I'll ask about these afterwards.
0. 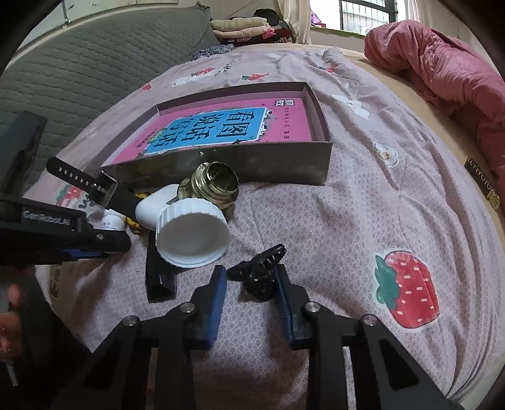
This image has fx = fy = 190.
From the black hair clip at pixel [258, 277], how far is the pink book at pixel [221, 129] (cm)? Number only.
20
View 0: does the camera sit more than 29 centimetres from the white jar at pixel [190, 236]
no
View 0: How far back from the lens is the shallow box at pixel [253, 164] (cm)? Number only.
15
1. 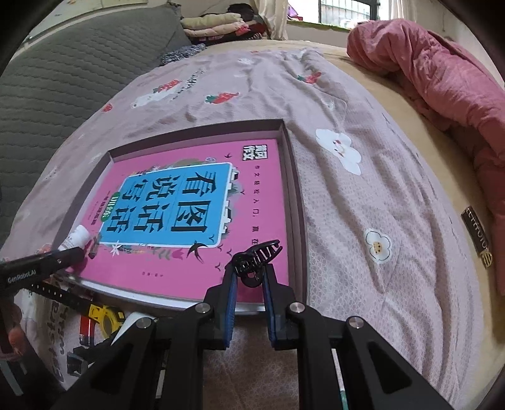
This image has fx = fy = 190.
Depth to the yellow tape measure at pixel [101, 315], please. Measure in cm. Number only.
14
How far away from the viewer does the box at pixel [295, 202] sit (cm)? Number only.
16
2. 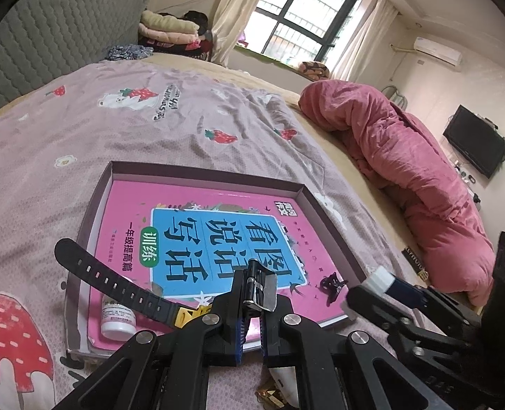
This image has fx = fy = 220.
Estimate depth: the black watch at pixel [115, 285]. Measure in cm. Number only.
12
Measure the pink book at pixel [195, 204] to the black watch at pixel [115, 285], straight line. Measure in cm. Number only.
16
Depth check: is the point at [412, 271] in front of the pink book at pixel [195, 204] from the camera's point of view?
no
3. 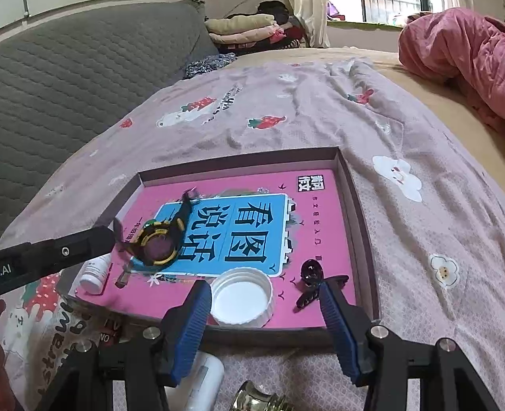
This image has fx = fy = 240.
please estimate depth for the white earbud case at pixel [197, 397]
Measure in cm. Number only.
12
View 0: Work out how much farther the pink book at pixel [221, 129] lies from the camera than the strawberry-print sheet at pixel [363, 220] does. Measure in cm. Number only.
11
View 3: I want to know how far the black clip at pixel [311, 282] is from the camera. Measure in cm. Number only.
17
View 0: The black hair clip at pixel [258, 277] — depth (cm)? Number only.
11
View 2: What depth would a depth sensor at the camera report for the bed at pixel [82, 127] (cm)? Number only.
29
